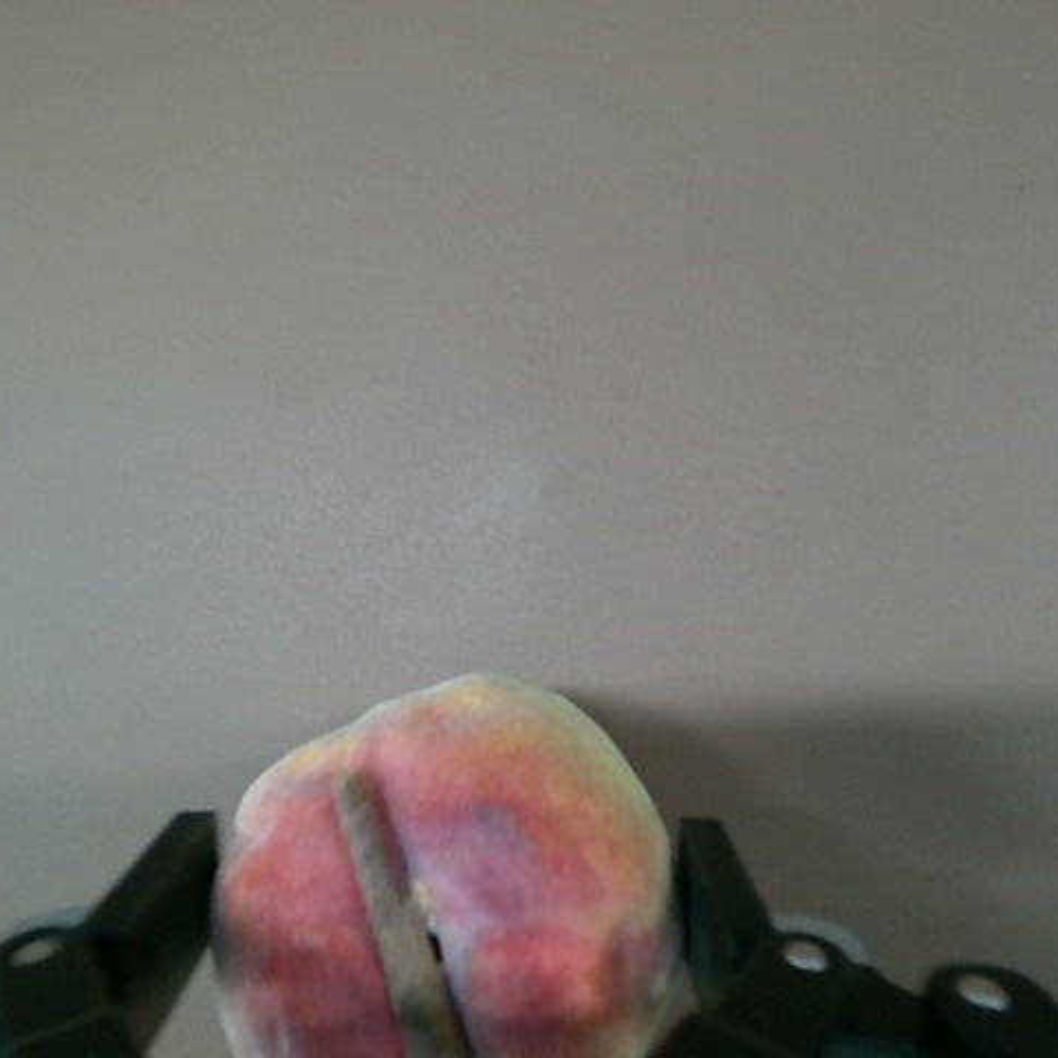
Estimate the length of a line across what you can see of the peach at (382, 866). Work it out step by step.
True span: about 6.9 cm
Opposite edges: (223, 866), (668, 866)
Span in pixels = 668 - 223 = 445 px
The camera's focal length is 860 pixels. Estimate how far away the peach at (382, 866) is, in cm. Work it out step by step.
Distance from the camera = focal length * true span / span in pixels = 860 * 6.9 / 445 = 13.3 cm
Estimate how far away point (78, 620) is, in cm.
20.2
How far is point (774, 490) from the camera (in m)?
0.18
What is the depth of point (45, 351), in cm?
21.3
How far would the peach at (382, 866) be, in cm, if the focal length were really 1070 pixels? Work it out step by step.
Distance from the camera = focal length * true span / span in pixels = 1070 * 6.9 / 445 = 16.6 cm
